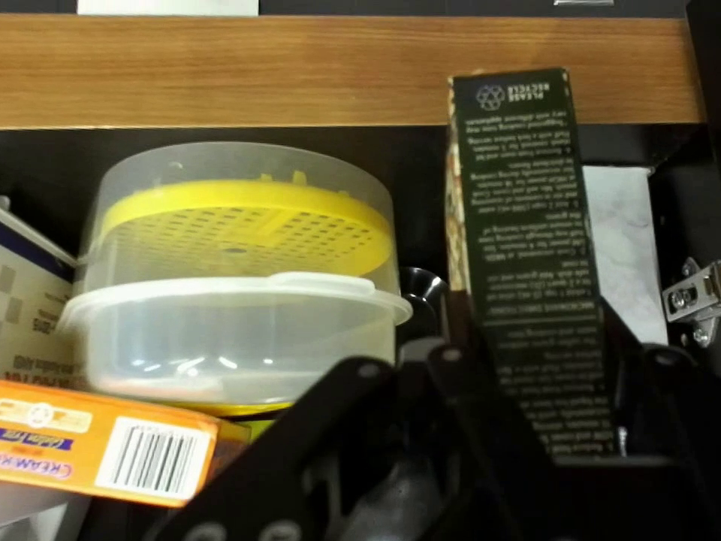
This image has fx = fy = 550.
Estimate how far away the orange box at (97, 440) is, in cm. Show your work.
Real size: about 4.1 cm
Edge pixels: (89, 495), (105, 397)
Apparent size = sqrt((105 - 89)^2 + (495 - 397)^2) = 99 px
Distance from the camera = focal length * real size / apparent size = 550 * 4.1 / 99 = 22.8 cm
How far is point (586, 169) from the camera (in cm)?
28.7
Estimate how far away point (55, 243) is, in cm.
33.4
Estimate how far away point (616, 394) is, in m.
0.141
